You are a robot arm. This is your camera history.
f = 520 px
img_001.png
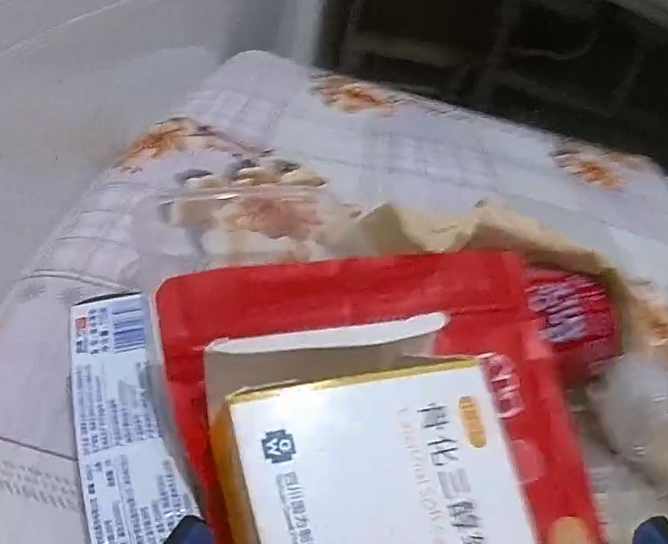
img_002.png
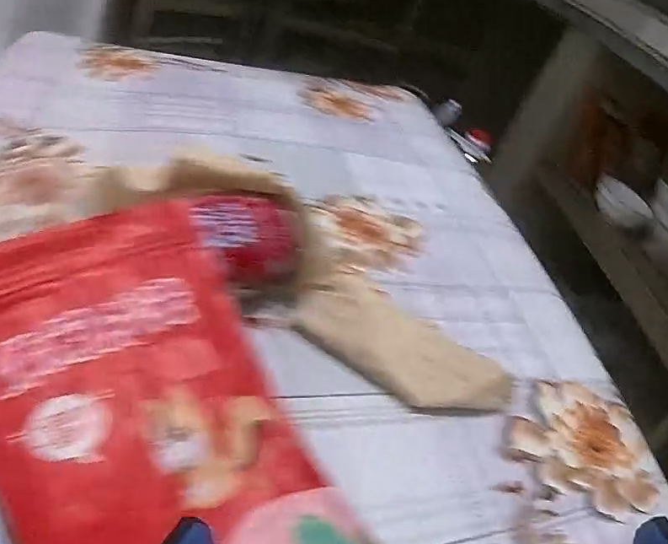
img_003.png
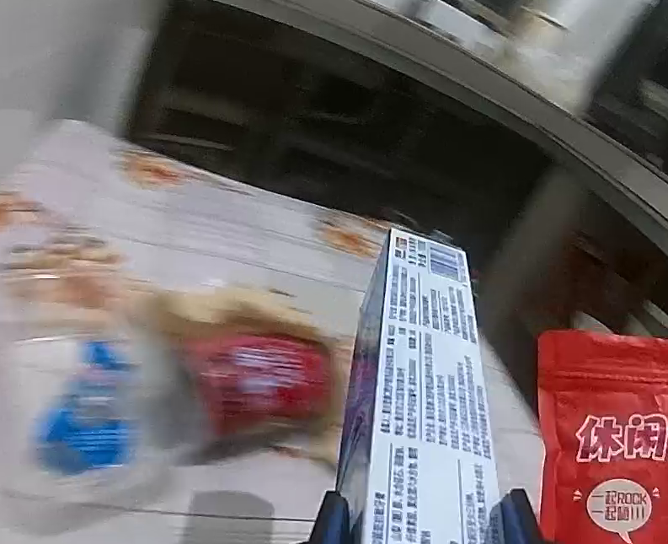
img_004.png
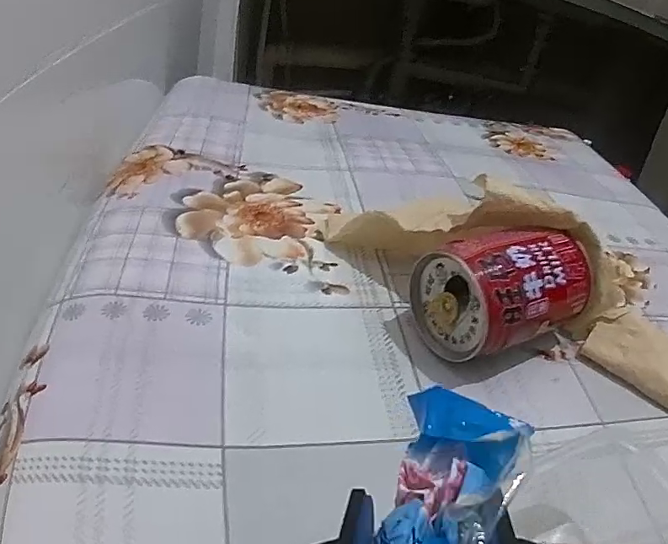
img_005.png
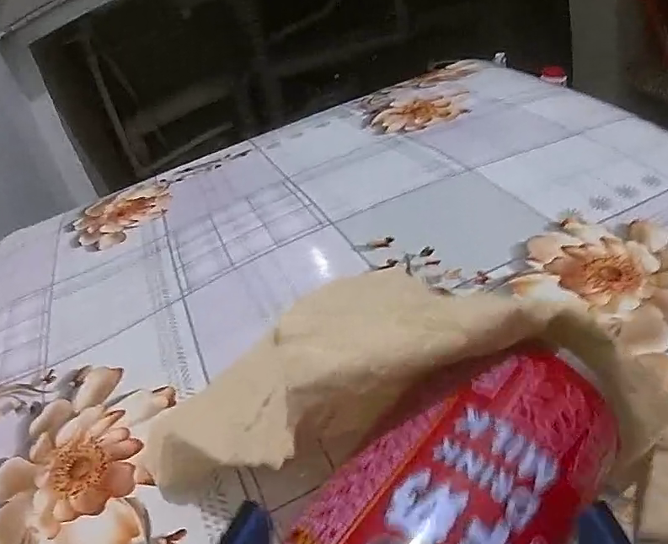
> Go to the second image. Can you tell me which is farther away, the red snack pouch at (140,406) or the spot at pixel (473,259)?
spot at pixel (473,259)
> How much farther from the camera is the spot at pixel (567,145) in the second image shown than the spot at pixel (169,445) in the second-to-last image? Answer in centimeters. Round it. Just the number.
82
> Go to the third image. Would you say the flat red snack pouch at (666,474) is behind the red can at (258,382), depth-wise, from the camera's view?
No
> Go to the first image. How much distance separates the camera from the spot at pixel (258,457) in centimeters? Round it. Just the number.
11
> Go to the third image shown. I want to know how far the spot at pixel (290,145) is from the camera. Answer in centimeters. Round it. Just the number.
146
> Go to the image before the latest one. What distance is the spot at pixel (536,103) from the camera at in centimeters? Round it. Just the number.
137
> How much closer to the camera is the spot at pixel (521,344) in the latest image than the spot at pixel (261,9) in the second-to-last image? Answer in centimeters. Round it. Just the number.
120
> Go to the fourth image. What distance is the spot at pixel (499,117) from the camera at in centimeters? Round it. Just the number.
140
